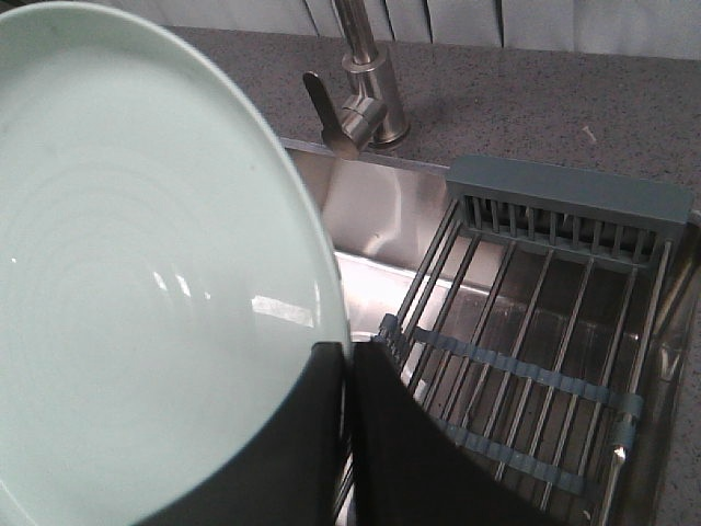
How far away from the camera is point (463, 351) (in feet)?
1.54

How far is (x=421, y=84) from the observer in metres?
0.59

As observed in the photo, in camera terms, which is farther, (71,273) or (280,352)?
(71,273)

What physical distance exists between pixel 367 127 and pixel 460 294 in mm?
175

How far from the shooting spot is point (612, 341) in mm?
440

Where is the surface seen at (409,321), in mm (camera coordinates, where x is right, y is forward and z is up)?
(52, 478, -66)

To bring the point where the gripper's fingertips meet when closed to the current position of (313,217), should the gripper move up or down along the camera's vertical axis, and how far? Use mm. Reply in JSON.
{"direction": "up", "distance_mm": 38}

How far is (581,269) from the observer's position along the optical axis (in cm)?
49.3

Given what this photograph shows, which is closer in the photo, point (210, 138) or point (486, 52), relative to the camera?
point (210, 138)

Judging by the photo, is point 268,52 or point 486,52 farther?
point 268,52

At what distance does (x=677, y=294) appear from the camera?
0.40 metres

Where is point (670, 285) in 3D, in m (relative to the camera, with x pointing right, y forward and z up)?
(0.240, 0.411, -0.029)

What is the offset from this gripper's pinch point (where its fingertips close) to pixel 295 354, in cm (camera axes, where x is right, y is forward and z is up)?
(-1.7, 4.1, -0.2)

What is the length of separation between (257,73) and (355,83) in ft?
0.83

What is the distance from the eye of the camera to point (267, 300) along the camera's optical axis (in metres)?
0.17

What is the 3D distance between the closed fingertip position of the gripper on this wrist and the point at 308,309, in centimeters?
3.8

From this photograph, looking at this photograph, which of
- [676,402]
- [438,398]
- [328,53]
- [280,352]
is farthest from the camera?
[328,53]

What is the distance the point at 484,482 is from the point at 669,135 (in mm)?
482

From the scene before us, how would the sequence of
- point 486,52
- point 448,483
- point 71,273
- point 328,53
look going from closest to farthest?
point 448,483 → point 71,273 → point 486,52 → point 328,53

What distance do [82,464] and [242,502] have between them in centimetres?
15.6

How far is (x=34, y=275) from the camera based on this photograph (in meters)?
0.19

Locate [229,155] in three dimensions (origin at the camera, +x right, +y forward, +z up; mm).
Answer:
(-38, 169, 29)

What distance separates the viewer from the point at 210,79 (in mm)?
161

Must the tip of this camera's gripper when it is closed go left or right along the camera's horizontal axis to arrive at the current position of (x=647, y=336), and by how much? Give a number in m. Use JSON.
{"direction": "right", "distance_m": 0.210}

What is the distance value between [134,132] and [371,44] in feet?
1.13

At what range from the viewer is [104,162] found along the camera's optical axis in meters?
0.18

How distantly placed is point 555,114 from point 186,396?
1.465 ft
